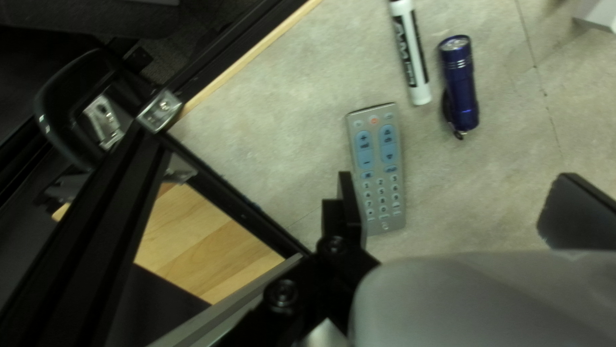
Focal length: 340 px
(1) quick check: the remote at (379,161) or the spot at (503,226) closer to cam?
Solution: remote at (379,161)
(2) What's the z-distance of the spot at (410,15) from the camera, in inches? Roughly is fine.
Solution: 10
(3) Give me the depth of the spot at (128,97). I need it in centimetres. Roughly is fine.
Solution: 29
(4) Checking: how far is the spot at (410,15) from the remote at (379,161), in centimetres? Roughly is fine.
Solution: 13
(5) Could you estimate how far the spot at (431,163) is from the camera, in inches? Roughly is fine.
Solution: 15
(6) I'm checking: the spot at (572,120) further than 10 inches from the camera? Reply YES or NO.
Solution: YES
